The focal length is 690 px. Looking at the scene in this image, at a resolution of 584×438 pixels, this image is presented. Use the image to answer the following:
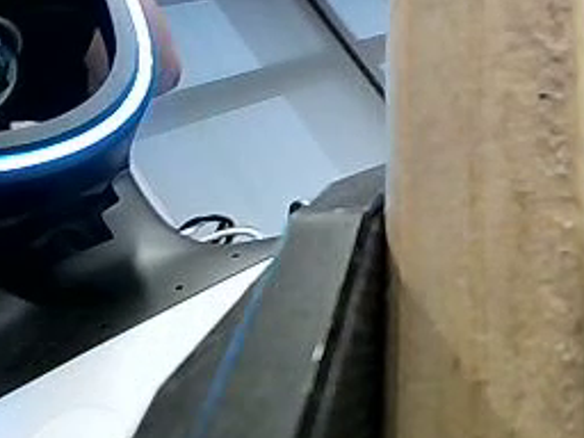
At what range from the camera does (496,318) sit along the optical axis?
0.069m

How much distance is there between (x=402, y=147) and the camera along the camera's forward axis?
74mm

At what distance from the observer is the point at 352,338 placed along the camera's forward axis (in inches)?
2.55

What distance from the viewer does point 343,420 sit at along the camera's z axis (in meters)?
0.062

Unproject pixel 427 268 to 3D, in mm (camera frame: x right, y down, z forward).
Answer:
(14, 5, 72)

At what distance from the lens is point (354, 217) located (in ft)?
0.250

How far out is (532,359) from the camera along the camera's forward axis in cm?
6.7

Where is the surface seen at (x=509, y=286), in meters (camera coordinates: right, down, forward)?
(0.022, 0.007, 0.069)

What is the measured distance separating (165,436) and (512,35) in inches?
2.01

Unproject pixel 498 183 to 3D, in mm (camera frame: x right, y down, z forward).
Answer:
(21, -3, 70)

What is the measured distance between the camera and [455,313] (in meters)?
0.070

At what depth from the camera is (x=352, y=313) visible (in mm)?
66

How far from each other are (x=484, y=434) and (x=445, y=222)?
0.021 m

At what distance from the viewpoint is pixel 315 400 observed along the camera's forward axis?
0.197 ft
